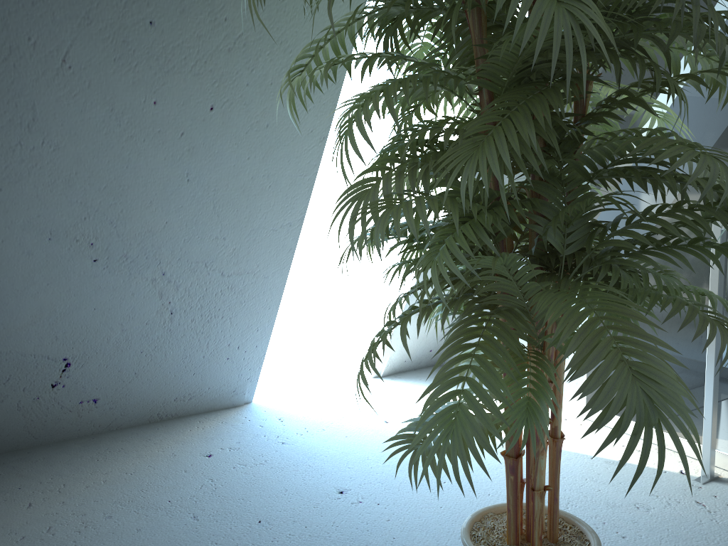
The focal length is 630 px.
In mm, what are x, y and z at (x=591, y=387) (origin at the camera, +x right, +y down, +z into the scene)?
(292, 147, 810)

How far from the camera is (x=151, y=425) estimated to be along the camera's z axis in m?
2.72

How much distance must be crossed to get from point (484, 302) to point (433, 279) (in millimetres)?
142

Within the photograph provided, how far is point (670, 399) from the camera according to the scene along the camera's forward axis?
78 centimetres

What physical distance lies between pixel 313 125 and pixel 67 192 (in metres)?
0.77

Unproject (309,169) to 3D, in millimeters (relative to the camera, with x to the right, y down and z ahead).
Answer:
(-186, -354, 2158)

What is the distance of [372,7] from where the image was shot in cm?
112

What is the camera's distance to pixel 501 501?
1.99 metres

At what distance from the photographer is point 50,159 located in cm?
173

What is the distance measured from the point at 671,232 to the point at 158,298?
5.67 ft

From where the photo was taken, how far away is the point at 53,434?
2.53 meters

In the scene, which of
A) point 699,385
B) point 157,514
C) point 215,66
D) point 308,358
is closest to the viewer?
point 215,66

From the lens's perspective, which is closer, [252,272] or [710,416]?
[710,416]

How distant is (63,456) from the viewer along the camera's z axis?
243 cm

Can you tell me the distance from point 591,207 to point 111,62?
4.11ft

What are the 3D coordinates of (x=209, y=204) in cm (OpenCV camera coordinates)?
(-51, -23, 207)

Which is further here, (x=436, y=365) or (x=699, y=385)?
(x=699, y=385)

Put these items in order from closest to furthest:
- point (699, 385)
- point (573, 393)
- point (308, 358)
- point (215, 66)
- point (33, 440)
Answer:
1. point (215, 66)
2. point (699, 385)
3. point (33, 440)
4. point (573, 393)
5. point (308, 358)

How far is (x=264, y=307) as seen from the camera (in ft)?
8.38

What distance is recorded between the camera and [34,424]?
2.44m

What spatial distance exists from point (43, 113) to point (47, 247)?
459mm

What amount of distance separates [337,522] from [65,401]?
122 cm

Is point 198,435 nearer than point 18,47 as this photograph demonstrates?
No
